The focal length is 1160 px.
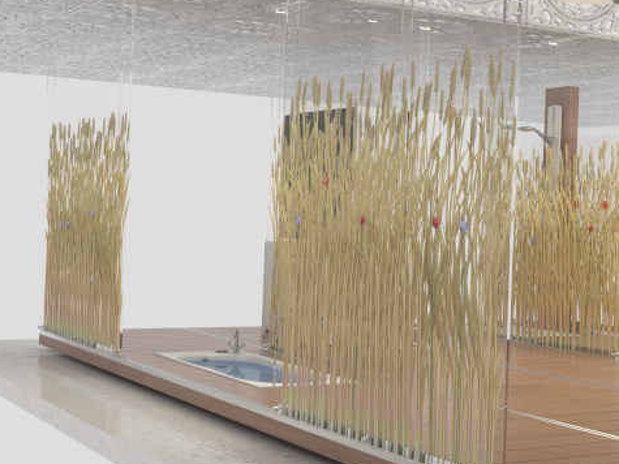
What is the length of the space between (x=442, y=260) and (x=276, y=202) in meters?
4.11

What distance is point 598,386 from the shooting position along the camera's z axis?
742 centimetres

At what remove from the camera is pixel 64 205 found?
9.22 m

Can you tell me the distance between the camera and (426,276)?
481 cm

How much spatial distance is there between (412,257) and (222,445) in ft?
5.59

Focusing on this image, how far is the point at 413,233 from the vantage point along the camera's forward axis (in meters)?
4.90

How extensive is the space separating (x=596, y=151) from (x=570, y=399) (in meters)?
3.06

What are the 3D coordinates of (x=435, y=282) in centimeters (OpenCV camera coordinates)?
(52, 21, 475)

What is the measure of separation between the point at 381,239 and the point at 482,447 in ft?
3.62

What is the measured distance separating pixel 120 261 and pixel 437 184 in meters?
3.99

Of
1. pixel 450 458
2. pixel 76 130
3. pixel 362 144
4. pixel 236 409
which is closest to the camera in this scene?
pixel 450 458

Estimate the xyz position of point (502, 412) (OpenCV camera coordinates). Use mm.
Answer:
(746, 698, 4463)

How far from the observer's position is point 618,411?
253 inches

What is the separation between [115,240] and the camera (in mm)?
8183

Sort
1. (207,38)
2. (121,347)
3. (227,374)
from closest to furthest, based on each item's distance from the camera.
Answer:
(227,374) → (121,347) → (207,38)

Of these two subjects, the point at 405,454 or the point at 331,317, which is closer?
the point at 405,454

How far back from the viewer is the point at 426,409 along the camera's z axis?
478 cm

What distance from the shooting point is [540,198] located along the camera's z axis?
9.88 meters

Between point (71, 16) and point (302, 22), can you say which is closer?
point (302, 22)

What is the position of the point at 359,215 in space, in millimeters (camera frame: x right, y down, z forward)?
(228, -75, 5296)

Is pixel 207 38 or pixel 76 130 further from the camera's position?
pixel 207 38

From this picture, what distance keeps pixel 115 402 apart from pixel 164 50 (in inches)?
244

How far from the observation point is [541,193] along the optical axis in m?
9.87
